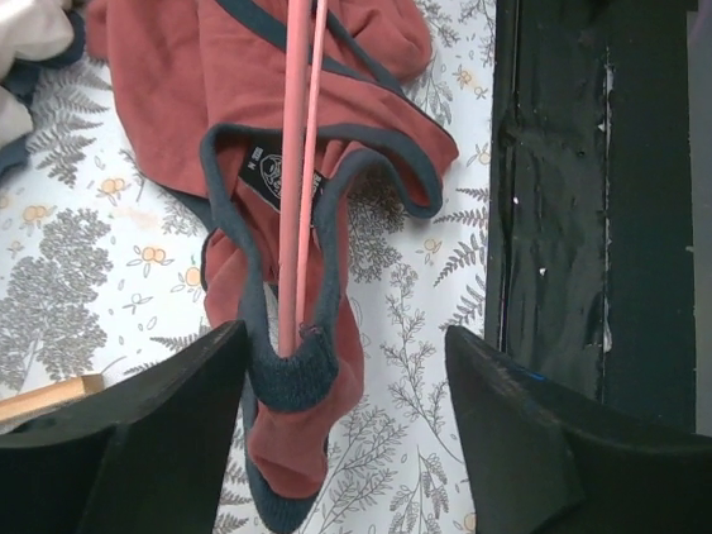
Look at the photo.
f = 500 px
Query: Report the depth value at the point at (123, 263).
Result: 34.1 cm
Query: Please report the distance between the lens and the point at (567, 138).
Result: 34.9 cm
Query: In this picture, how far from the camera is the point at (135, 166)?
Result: 35.6 cm
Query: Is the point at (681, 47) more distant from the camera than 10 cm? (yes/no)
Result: yes
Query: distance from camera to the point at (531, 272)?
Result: 33.1 cm
